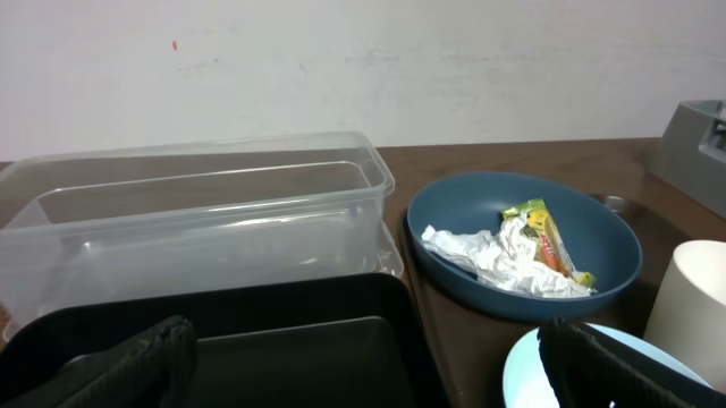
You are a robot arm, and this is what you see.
**Question:** Give the 3D distance separating point (556, 28) and point (565, 84).
A. 50 millimetres B. 90 millimetres C. 162 millimetres D. 292 millimetres
**Answer:** B

**Question:** i need the depth for point (207, 59)
A. 157 millimetres B. 288 millimetres C. 530 millimetres D. 972 millimetres
**Answer:** C

**Question:** Find the distance between point (565, 84) and the camera.
A. 283 millimetres B. 592 millimetres C. 135 millimetres
**Answer:** B

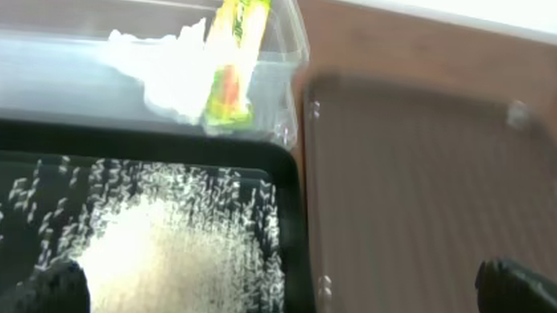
**Question:** Give the 3D distance separating point (230, 4) and point (350, 220).
A. 464 millimetres B. 227 millimetres C. 111 millimetres
**Answer:** B

**Question:** i need the depth for point (395, 231)
A. 238 millimetres B. 378 millimetres
**Answer:** B

**Question:** Find the distance between point (242, 195) and the camera.
A. 366 millimetres B. 196 millimetres
**Answer:** A

